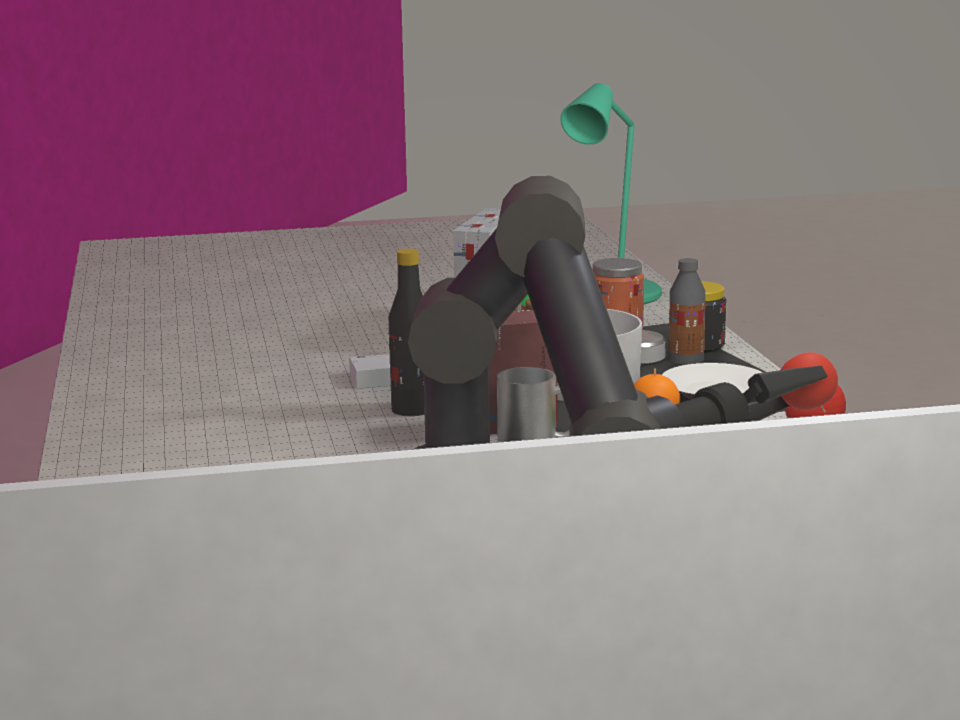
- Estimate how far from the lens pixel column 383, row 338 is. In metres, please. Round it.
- 2.7m
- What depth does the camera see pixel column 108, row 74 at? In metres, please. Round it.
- 5.2m
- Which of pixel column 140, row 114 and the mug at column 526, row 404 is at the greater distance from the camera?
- Pixel column 140, row 114
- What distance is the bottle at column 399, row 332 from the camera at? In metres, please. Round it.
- 2.2m
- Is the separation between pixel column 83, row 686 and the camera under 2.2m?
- Yes
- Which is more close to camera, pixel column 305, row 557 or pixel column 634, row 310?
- Pixel column 305, row 557
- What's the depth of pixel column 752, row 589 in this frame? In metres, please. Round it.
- 1.7m
